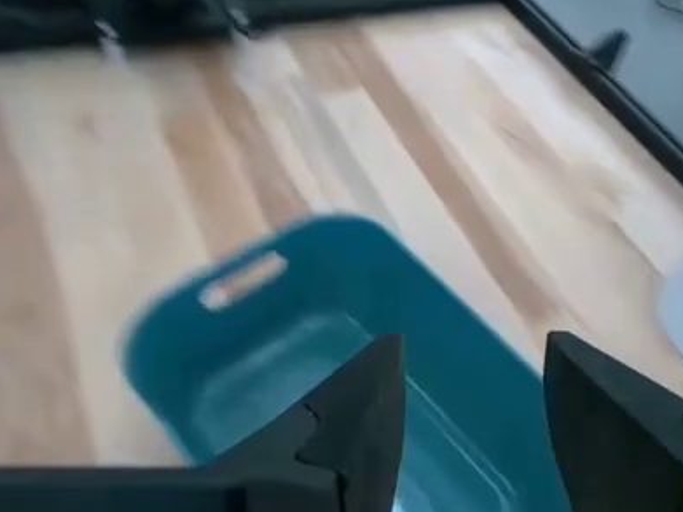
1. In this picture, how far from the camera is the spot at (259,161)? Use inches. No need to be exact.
About 18 in.
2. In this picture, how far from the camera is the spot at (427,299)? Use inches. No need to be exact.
About 12 in.
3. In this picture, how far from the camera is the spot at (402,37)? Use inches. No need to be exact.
About 23 in.
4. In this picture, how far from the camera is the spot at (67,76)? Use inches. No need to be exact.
About 19 in.
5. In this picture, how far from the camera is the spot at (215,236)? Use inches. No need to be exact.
About 16 in.
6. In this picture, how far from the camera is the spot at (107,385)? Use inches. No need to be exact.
About 13 in.
